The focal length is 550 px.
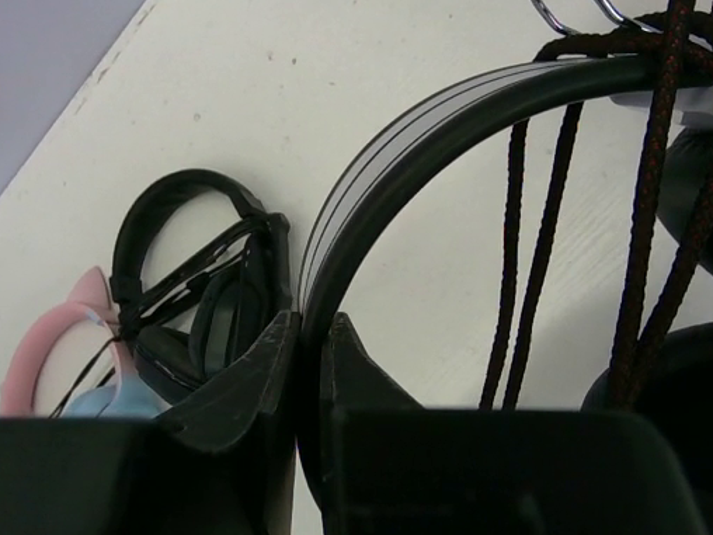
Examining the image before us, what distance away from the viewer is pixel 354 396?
88mm

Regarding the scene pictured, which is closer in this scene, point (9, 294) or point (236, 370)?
point (236, 370)

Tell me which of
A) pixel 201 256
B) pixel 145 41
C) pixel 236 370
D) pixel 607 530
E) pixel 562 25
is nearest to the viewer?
pixel 607 530

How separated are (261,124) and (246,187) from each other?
65 mm

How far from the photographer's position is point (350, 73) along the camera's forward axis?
44.6cm

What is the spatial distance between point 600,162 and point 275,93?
0.268 meters

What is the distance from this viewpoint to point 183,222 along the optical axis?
49.0 centimetres

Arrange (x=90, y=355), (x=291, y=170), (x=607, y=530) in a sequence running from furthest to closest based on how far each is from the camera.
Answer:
1. (x=90, y=355)
2. (x=291, y=170)
3. (x=607, y=530)

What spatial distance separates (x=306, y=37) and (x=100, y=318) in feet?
0.997

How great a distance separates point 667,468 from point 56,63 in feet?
2.125

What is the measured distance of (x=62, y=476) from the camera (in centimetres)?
3.2

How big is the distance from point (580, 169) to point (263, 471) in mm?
344

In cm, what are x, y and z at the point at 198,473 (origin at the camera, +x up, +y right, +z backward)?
(-1.8, -1.3, -4.6)

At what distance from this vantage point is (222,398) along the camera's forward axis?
87mm

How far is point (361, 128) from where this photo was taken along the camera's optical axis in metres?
0.435

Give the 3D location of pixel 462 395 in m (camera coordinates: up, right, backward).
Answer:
(-0.086, 0.071, -0.374)

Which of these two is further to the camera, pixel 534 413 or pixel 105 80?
pixel 105 80

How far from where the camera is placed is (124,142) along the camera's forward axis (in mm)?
539

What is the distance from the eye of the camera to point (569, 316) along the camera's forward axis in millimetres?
355

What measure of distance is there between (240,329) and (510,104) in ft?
0.985

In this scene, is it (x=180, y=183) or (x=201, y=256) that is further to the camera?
(x=180, y=183)

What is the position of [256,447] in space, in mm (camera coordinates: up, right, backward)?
(-23, -13, -70)

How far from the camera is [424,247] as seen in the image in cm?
39.9
